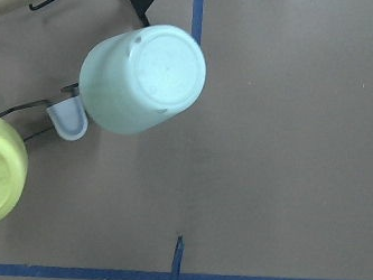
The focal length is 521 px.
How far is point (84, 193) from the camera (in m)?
0.470
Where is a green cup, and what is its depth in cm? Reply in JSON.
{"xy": [142, 80], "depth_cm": 33.4}
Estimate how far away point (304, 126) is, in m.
0.520
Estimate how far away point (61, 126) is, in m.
0.315
